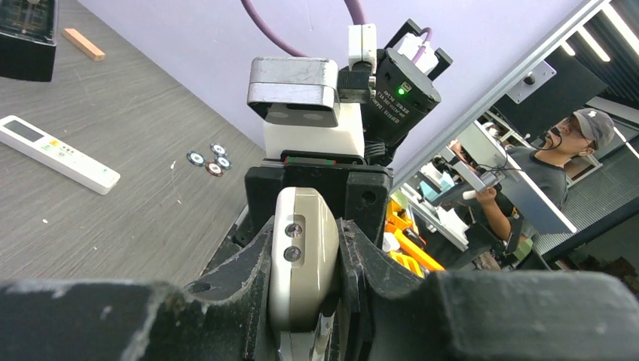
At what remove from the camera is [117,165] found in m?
0.510

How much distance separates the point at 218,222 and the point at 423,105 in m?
0.445

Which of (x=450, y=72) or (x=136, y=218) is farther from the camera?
(x=450, y=72)

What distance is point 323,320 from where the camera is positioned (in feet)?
0.306

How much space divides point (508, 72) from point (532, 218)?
452mm

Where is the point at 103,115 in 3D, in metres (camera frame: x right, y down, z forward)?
(-0.378, -0.116, 0.564)

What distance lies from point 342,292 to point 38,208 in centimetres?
45.1

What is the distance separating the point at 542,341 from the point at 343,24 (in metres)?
0.816

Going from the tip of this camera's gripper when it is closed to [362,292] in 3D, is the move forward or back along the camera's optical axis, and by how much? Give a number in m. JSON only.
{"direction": "back", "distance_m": 0.068}

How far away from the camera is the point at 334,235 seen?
0.105 meters

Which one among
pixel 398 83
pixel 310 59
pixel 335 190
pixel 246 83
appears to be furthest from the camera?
pixel 246 83

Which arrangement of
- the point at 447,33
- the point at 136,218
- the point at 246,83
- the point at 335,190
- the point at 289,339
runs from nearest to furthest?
the point at 289,339, the point at 335,190, the point at 136,218, the point at 447,33, the point at 246,83

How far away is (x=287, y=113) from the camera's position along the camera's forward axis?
0.553ft

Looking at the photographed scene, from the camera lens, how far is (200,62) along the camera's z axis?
822 mm

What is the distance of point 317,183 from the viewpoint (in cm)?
19.2

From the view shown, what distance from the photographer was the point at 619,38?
339.8cm

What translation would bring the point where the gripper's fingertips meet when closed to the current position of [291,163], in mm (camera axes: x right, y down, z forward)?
(-13, -29, 44)

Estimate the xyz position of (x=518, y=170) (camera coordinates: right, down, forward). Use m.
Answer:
(0.543, -0.030, 0.881)

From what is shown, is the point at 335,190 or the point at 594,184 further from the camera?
the point at 594,184

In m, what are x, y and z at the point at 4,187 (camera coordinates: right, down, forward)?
(-0.370, 0.007, 0.379)

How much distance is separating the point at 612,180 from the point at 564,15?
16.567ft

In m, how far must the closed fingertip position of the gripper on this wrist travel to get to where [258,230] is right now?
0.062

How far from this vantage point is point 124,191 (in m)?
0.487

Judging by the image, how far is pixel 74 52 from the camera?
628mm

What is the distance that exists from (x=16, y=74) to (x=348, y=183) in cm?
59.4

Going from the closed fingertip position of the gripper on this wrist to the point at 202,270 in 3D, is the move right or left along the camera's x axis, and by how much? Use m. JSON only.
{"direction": "left", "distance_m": 0.172}

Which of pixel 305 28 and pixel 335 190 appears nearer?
pixel 335 190
